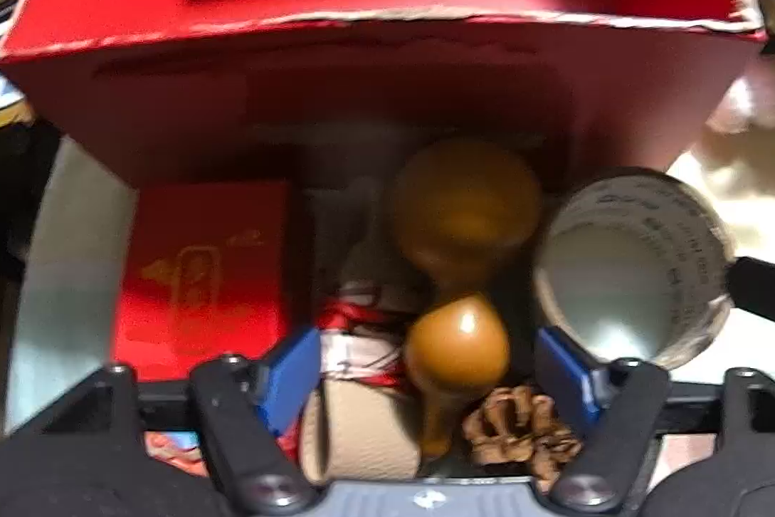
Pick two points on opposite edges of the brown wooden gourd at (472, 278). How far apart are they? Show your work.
Real size ~ 9.8 cm
Edges: (459, 139), (484, 394)
Size in pixels = sqrt((484 - 459)**2 + (394 - 139)**2) = 256 px
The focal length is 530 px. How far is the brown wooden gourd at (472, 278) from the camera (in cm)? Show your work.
Depth = focal length * real size / size in pixels = 530 * 9.8 / 256 = 20.3 cm
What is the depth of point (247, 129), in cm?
20.7
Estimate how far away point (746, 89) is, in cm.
24.4
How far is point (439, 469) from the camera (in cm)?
22.0
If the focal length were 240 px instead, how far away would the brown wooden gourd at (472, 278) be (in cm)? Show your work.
Depth = focal length * real size / size in pixels = 240 * 9.8 / 256 = 9.2 cm
